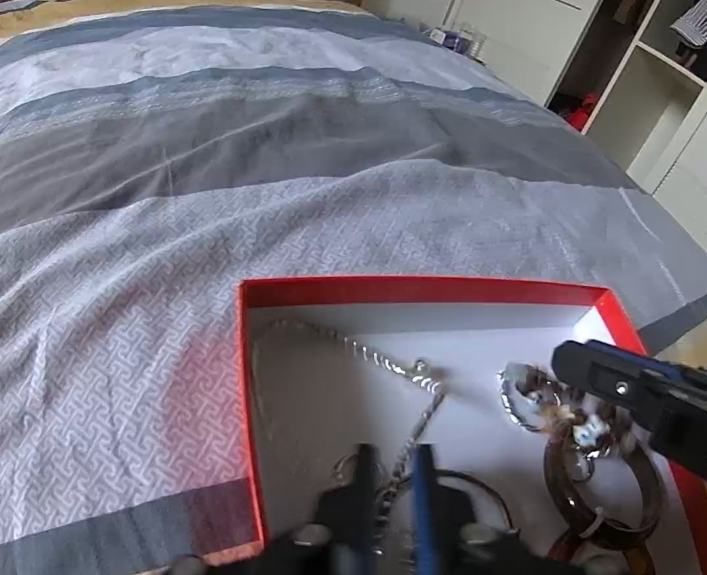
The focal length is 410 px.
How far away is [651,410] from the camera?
9.6 cm

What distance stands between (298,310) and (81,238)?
0.466 ft

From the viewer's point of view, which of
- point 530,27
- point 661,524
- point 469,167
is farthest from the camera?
point 530,27

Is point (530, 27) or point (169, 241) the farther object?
point (530, 27)

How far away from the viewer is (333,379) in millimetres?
170

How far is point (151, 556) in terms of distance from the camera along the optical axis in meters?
0.102

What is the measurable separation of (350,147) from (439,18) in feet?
6.241

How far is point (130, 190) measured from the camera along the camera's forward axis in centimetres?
22.7

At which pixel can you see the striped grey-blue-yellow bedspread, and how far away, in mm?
[202,156], 264 mm

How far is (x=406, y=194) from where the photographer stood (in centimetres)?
27.0

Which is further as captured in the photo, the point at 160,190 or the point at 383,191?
the point at 383,191

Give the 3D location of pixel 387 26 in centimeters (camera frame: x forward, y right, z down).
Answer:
(88.6, 6.7, -67.8)

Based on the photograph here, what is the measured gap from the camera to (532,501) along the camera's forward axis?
0.488 ft

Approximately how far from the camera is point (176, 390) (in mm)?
149

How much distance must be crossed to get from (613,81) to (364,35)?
3.199 ft

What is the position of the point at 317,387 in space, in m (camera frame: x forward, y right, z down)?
(0.166, -0.016, 0.041)

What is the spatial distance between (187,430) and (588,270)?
0.959 ft

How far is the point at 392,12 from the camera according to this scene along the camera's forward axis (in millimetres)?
1592
